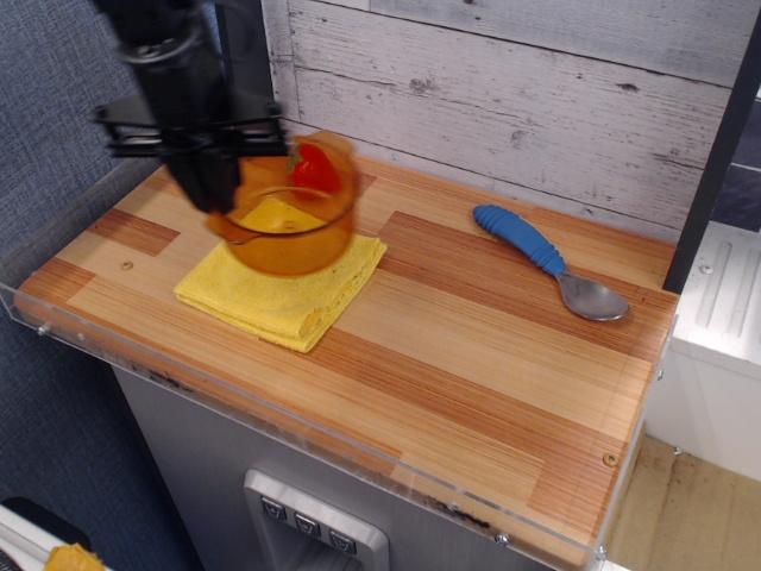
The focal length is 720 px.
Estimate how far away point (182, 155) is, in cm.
39.0
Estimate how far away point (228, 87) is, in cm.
38.9
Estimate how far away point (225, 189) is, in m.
0.407
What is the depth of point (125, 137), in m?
0.401
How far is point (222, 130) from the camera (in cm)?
38.5
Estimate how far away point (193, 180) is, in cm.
40.5
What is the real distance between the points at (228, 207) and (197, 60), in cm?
9.1
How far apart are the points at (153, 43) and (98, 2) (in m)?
0.029
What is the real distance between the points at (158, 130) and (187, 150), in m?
0.018
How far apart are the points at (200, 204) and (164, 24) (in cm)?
11.7
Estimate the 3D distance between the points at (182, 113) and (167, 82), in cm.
1.9
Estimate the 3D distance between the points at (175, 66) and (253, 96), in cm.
4.9
